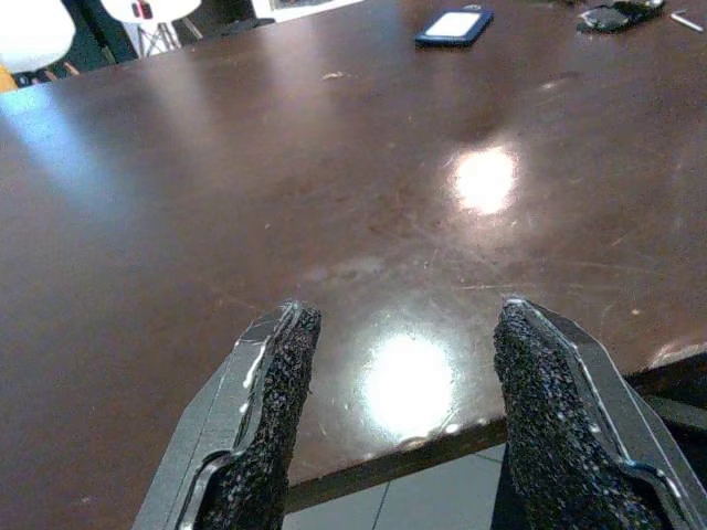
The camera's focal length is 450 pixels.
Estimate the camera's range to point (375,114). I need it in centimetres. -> It's 41.6 centimetres away.
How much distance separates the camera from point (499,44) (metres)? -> I'd estimate 0.483 metres.
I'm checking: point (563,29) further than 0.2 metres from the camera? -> yes
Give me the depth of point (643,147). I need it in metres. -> 0.307 metres from the camera.
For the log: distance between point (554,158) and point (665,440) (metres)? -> About 0.286 metres, straight-line.
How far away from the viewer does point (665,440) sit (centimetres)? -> I'd say 6.5 centimetres.
